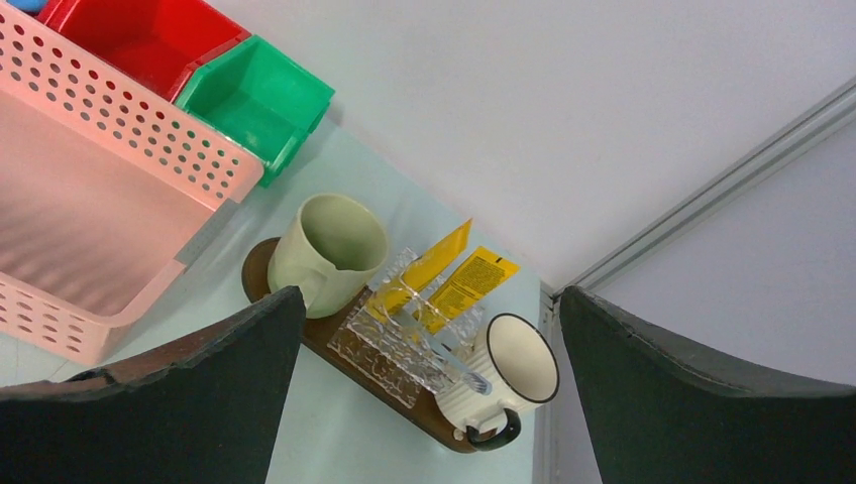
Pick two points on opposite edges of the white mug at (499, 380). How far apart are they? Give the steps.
Physical size ≈ 11.9 cm
Opposite edges: (455, 427), (542, 337)
Apparent size = √((542 - 455)² + (427 - 337)²) = 125 px
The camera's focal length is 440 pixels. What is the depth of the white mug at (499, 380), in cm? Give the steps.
Distance = focal length · physical size / apparent size = 440 · 11.9 / 125 = 41.9 cm
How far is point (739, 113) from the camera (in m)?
0.57
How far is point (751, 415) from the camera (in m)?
0.06
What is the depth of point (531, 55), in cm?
58.7
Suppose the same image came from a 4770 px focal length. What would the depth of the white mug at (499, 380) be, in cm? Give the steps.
Distance = focal length · physical size / apparent size = 4770 · 11.9 / 125 = 454.1 cm
